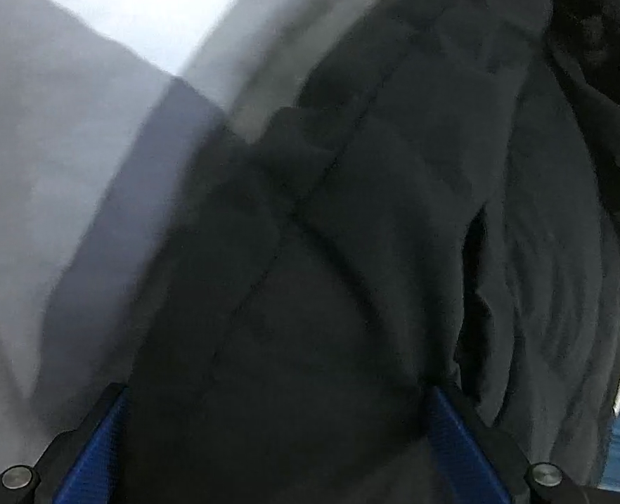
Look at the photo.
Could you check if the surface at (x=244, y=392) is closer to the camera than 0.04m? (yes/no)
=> No
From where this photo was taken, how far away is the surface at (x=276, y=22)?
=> 0.138m
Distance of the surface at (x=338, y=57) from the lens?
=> 0.115m
